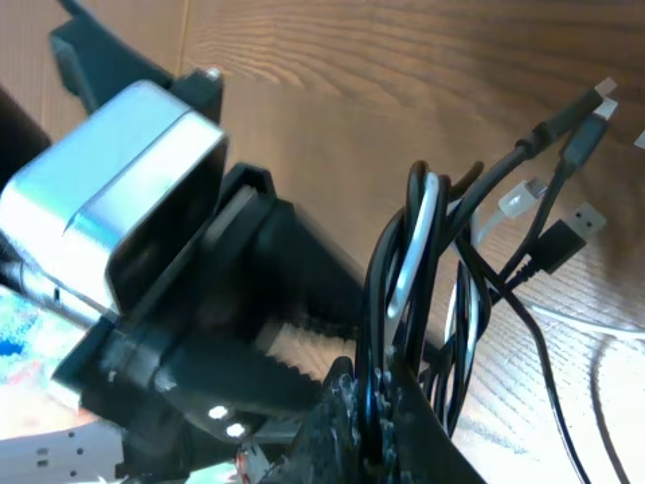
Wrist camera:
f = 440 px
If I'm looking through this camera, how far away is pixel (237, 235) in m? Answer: 0.15 m
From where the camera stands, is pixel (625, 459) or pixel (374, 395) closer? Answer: pixel (374, 395)
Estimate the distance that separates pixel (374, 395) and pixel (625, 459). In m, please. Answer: 0.21 m
